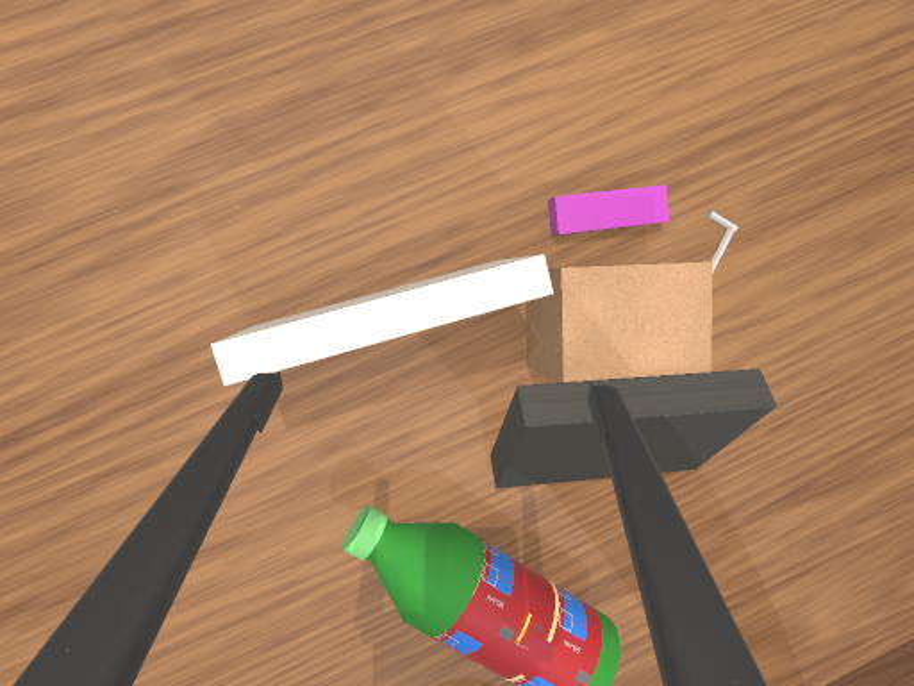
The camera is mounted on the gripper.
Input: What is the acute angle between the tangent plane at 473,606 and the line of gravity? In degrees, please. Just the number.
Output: 78
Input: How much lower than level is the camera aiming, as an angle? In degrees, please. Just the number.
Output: 79
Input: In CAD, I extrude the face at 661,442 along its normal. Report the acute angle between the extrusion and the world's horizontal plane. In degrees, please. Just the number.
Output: 38
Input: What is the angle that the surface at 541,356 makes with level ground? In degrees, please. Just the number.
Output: 90
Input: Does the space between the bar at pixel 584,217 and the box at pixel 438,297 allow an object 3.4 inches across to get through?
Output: no
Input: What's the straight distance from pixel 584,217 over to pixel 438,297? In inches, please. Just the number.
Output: 5.9
